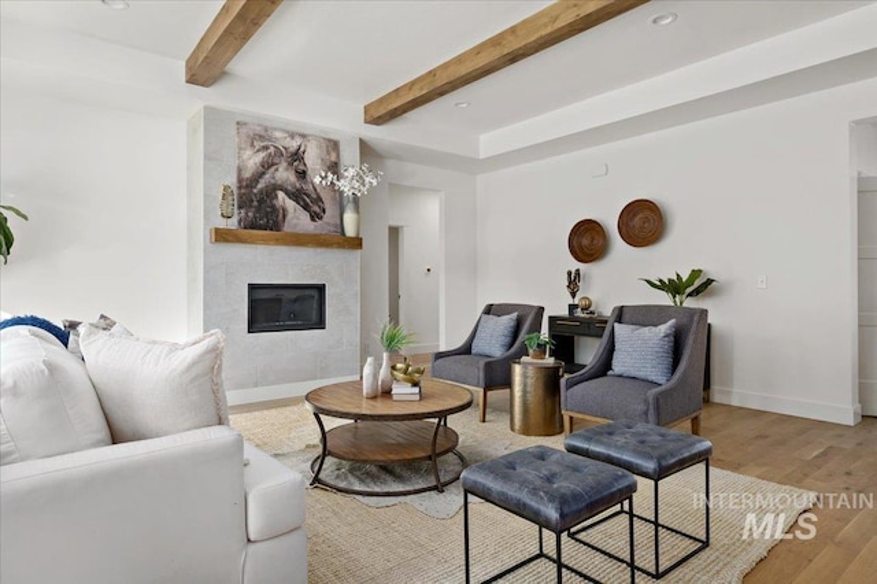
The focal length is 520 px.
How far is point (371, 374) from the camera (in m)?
3.006
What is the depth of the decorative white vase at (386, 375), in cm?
311.7
